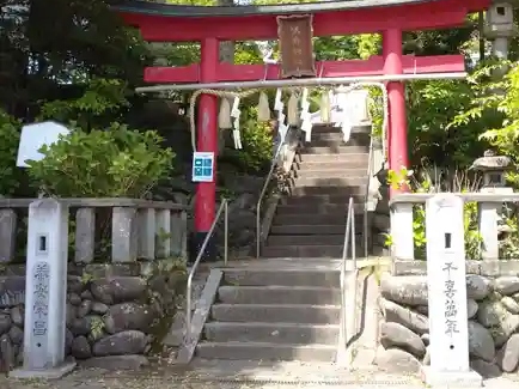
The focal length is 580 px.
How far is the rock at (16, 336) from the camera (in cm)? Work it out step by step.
Opposite edges: (15, 325), (15, 344)
Real size ≈ 22.2 cm
Apparent size = 344 - 325 = 19 px
Distance from the camera = focal length * real size / apparent size = 580 * 22.2 / 19 = 677.7 cm
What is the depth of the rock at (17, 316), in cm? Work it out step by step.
Opposite edges: (19, 306), (19, 327)
Real size ≈ 24.7 cm
Apparent size = 327 - 306 = 21 px
Distance from the camera = focal length * real size / apparent size = 580 * 24.7 / 21 = 682.2 cm
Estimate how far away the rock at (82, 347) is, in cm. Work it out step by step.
Opposite edges: (81, 335), (81, 359)
Real size ≈ 27.7 cm
Apparent size = 359 - 335 = 24 px
Distance from the camera = focal length * real size / apparent size = 580 * 27.7 / 24 = 669.4 cm
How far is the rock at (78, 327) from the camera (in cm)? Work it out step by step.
Opposite edges: (69, 326), (90, 326)
Real size ≈ 25.1 cm
Apparent size = 90 - 69 = 21 px
Distance from the camera = focal length * real size / apparent size = 580 * 25.1 / 21 = 693.2 cm
